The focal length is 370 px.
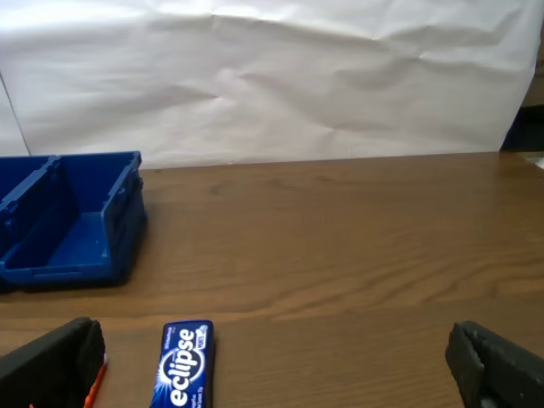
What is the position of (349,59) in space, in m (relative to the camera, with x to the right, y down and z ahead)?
(0.118, -0.219, 0.561)

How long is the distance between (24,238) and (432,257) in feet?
1.377

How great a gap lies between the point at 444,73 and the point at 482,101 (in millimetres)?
92

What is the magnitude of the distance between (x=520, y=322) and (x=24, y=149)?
2.191 feet

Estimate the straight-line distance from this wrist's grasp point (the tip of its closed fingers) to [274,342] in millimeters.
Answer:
222

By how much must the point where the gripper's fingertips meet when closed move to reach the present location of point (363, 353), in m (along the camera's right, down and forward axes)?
(0.071, 0.088, 0.196)

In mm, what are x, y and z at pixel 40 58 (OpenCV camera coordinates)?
(-313, -197, 506)

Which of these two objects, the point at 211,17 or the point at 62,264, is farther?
the point at 211,17

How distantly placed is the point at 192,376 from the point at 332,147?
46.6 cm

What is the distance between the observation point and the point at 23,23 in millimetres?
483

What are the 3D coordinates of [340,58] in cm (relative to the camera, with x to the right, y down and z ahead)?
(10.4, -22.0, 55.9)

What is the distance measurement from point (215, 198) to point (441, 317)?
1.055 ft

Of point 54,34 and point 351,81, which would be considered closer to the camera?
point 54,34

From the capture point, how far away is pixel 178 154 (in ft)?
1.978

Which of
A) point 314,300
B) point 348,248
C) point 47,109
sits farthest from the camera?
point 47,109

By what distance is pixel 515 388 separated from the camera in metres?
0.072

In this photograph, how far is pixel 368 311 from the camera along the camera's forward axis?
334mm

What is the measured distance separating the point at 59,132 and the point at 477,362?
24.20 inches

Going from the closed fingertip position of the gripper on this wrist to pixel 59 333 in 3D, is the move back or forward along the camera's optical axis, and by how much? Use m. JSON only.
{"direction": "back", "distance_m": 0.018}

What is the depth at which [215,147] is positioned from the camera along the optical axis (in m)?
0.606

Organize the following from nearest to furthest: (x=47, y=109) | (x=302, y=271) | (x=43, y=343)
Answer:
(x=43, y=343) < (x=302, y=271) < (x=47, y=109)

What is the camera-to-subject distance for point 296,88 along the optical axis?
0.575m

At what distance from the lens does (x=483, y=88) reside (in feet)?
1.985

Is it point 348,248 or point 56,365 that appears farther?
point 348,248

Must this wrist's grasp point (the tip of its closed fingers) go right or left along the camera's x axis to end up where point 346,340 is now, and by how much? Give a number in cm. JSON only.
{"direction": "right", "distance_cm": 6.0}

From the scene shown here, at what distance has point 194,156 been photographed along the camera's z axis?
1.998 ft

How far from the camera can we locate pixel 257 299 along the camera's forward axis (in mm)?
349
